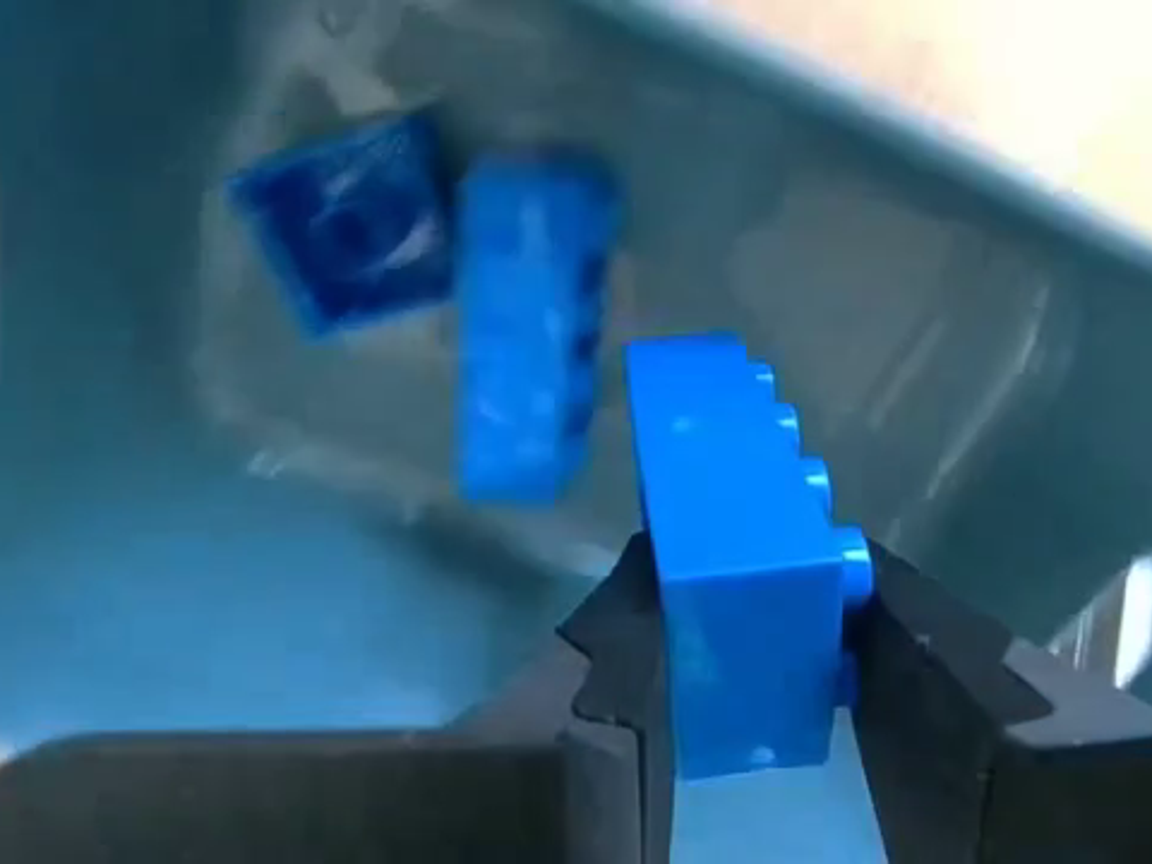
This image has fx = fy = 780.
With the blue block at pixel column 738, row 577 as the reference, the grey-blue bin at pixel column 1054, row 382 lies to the right in the picture.
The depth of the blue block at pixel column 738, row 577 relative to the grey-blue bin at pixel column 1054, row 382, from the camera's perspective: closer.
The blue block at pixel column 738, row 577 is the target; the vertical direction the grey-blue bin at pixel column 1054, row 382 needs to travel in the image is down.
